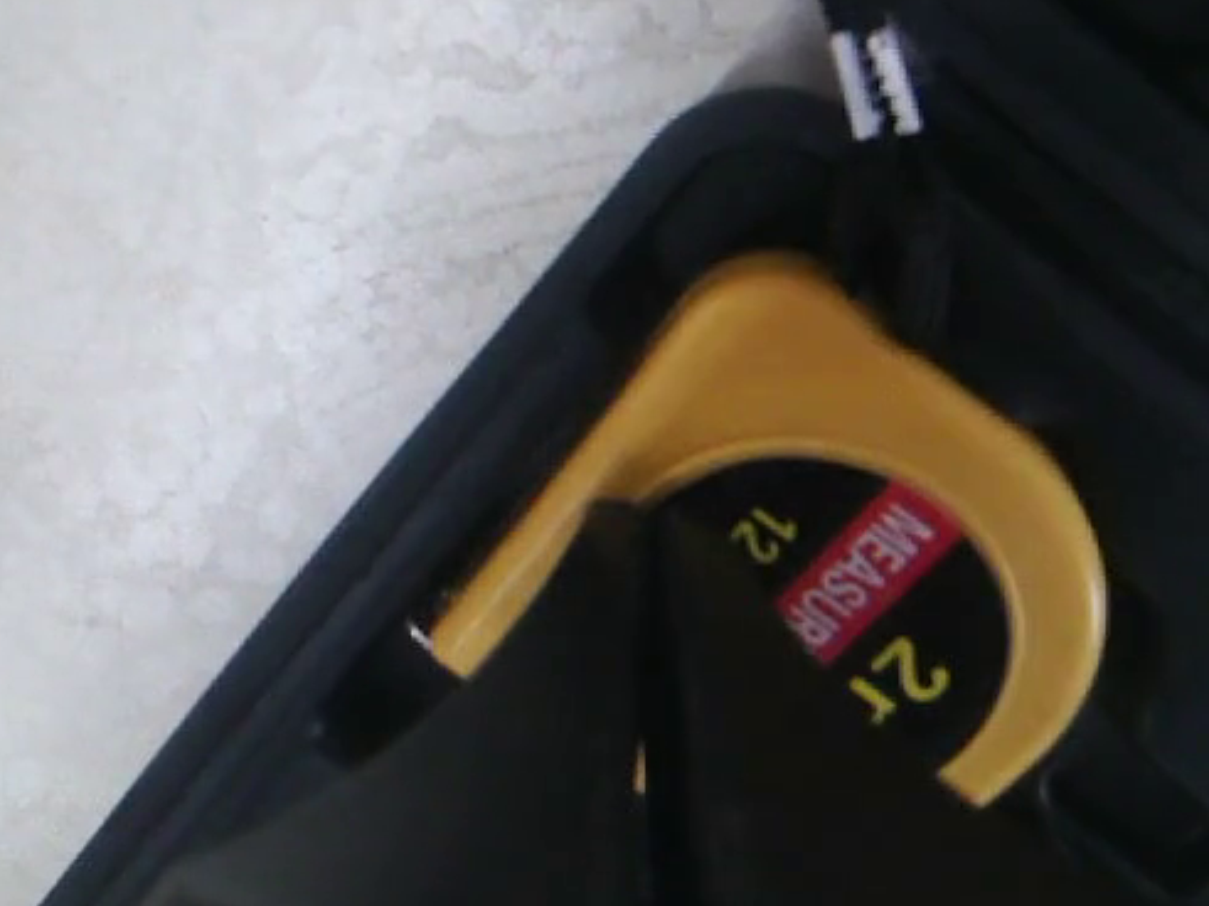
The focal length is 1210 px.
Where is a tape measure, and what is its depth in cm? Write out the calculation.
Position in the image: (769, 375)
Opposite edges: (589, 434), (1024, 769)
Size in pixels = sqrt((1024 - 589)^2 + (769 - 434)^2) = 549 px
True size ≈ 5.4 cm
Distance = focal length * true size / size in pixels = 1210 * 5.4 / 549 = 11.9 cm
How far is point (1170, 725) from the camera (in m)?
0.124
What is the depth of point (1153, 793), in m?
0.150
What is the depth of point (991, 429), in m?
0.110
